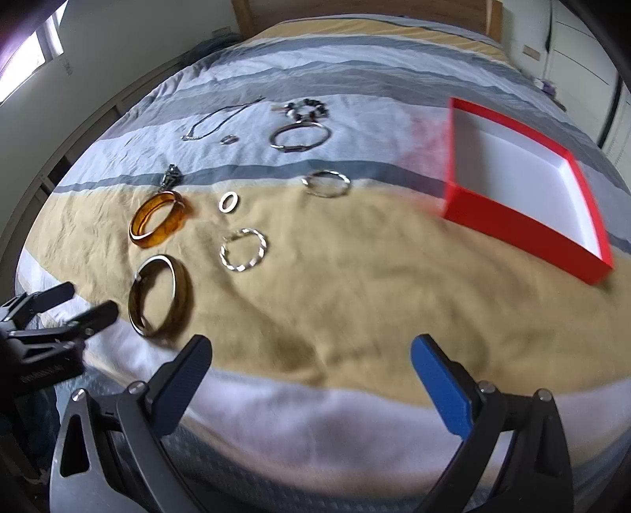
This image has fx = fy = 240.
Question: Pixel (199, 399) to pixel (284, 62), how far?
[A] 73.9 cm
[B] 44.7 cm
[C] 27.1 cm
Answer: [A] 73.9 cm

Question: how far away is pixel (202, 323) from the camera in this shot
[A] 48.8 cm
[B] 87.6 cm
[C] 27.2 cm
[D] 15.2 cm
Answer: [D] 15.2 cm

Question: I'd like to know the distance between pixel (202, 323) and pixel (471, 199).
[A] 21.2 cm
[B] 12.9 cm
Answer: [A] 21.2 cm

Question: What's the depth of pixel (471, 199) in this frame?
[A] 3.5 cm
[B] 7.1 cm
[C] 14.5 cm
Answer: [C] 14.5 cm

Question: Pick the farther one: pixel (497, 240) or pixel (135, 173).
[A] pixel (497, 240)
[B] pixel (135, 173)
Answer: [B] pixel (135, 173)

